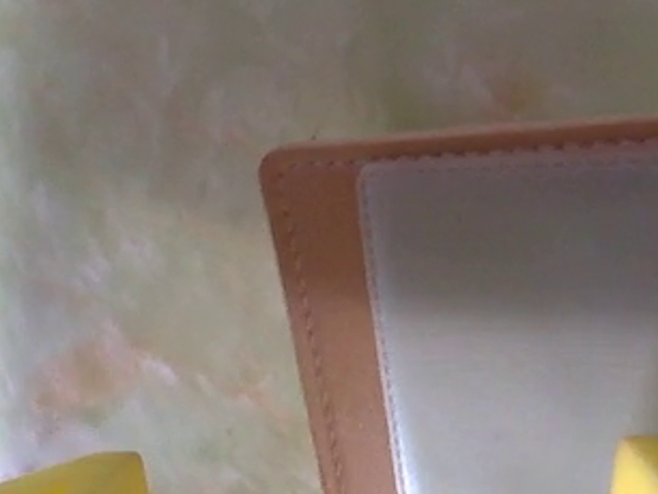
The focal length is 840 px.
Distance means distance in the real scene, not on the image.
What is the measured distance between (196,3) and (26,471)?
0.681 ft

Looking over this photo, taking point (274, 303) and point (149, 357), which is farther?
point (149, 357)

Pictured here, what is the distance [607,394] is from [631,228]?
0.95 inches

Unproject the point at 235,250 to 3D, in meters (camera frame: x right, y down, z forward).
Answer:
(-0.020, 0.000, 0.179)

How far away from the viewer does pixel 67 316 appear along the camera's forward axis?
0.250 m

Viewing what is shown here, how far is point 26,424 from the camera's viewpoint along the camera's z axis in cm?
29.5

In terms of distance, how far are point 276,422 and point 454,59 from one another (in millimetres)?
95

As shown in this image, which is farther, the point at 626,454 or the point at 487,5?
the point at 487,5

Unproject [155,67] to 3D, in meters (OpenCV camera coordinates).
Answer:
(-0.038, -0.040, 0.183)

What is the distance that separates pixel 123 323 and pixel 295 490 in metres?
0.068

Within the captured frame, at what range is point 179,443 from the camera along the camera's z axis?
220 mm

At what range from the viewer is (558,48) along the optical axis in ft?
0.365

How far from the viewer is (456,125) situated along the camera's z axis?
0.127 metres

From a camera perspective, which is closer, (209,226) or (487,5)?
(487,5)

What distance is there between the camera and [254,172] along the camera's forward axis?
0.167 metres

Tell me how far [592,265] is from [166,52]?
0.359 feet

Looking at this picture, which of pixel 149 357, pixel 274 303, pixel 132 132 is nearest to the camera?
pixel 274 303

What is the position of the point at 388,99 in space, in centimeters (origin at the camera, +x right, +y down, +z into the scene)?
(1.0, -2.4, 13.6)

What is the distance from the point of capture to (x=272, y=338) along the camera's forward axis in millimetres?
178

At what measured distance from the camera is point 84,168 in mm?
219

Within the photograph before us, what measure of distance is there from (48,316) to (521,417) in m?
0.178

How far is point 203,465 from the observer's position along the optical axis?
21.3cm

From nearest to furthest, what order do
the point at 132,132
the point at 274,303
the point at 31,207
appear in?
the point at 274,303
the point at 132,132
the point at 31,207
